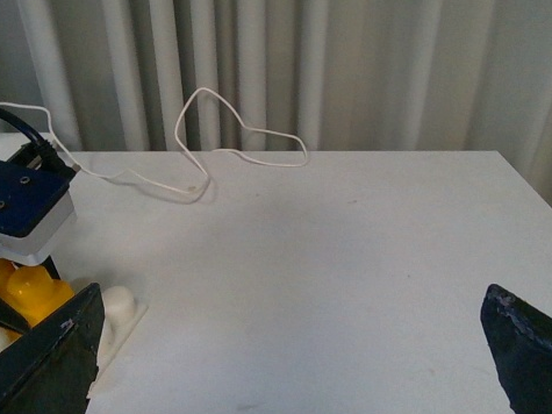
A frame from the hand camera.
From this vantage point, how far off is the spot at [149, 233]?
About 449 millimeters from the camera.

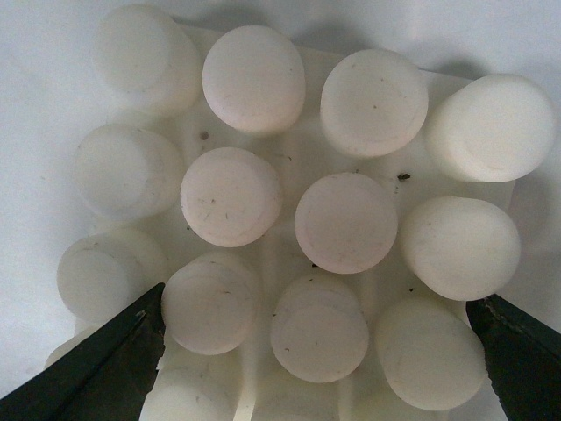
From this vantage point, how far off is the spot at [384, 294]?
About 104 millimeters from the camera.

